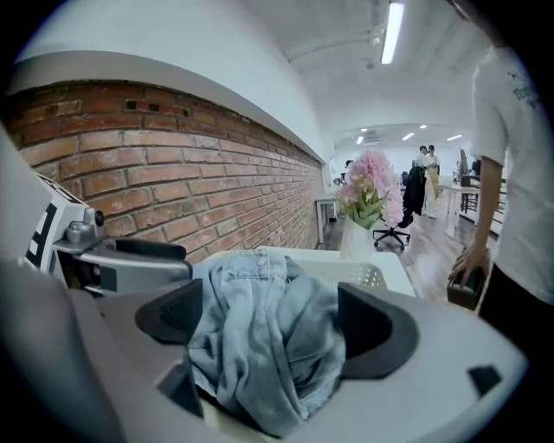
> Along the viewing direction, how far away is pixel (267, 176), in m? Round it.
approximately 0.80 m
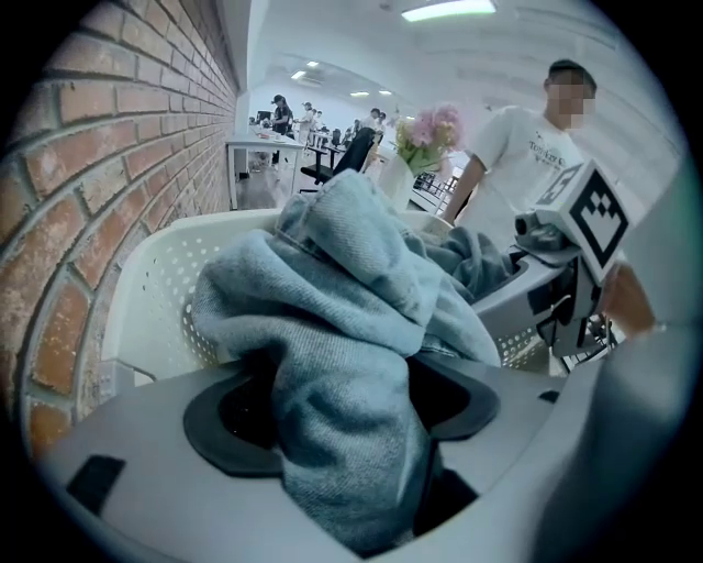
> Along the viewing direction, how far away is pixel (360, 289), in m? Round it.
approximately 0.06 m
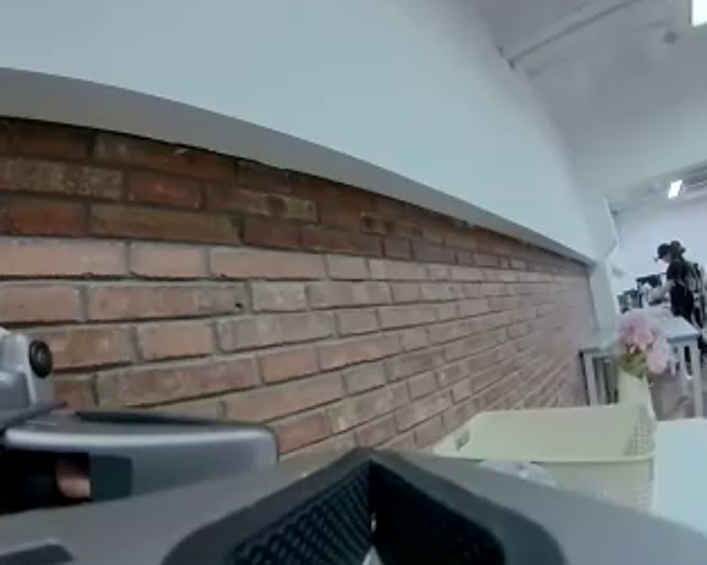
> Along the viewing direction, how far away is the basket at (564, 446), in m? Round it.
approximately 0.57 m
